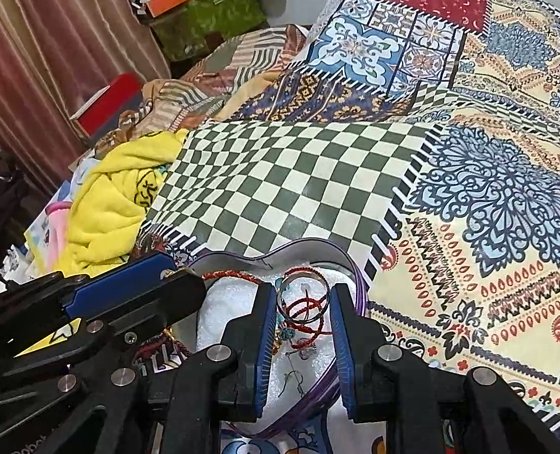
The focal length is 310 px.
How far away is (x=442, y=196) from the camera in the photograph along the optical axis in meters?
0.156

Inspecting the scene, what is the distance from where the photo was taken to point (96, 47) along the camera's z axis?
1.256 meters

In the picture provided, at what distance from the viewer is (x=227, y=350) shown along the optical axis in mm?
81

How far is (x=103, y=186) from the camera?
0.412 m

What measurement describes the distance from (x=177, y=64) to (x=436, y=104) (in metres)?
1.633

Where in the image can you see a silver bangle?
[303, 288]

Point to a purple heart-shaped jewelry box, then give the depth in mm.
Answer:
(288, 255), 159 mm

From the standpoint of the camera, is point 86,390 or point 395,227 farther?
point 395,227

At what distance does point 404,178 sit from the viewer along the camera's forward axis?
171 mm

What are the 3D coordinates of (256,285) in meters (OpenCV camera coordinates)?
(-0.012, 0.031, 0.164)

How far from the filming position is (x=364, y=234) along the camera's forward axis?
172mm

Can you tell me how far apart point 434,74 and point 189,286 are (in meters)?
0.422

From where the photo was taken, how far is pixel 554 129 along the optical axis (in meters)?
0.250

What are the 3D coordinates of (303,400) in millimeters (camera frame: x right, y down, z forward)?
(9, 73, 116)

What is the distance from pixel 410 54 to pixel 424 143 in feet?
0.970

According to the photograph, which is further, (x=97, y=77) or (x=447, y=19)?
(x=97, y=77)

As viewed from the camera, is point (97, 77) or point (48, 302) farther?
point (97, 77)

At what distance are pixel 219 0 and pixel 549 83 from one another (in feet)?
4.616

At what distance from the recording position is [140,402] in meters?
0.065
